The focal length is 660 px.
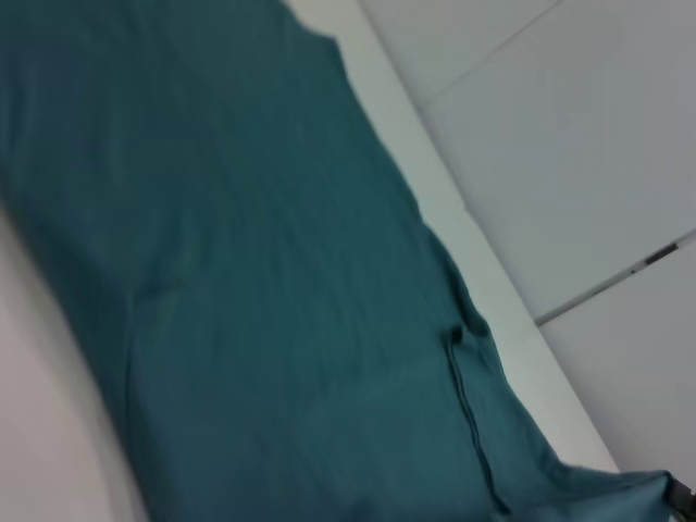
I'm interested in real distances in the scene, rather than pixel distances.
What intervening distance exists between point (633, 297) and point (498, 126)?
0.31 m

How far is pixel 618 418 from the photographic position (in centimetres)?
84.8

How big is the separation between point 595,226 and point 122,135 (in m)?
0.70

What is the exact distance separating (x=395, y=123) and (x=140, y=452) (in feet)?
2.35

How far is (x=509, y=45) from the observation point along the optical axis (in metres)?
0.98

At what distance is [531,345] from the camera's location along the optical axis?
828 mm

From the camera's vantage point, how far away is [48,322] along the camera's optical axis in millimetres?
250

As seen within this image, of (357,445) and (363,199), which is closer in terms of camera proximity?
(357,445)

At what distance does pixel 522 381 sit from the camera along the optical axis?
708 millimetres

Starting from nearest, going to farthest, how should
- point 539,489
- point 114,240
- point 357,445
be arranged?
point 114,240, point 357,445, point 539,489

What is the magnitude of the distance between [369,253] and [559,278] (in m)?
0.45

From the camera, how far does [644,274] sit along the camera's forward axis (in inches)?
33.43

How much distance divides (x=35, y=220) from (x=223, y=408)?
0.369ft

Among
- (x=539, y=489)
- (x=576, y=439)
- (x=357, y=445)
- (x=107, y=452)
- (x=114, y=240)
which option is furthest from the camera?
(x=576, y=439)

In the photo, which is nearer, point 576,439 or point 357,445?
point 357,445

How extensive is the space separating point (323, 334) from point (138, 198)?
0.463 feet

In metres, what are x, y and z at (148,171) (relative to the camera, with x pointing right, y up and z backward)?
(-0.102, 0.050, -0.353)

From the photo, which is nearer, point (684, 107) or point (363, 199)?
point (363, 199)

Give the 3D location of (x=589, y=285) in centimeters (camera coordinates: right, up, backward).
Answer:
(32.9, -2.7, -88.2)

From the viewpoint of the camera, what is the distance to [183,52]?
46.8 cm

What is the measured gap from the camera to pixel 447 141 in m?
1.02

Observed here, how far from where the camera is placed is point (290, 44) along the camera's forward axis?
681 millimetres

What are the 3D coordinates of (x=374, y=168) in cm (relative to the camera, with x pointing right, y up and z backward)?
(3.4, 9.9, -67.4)
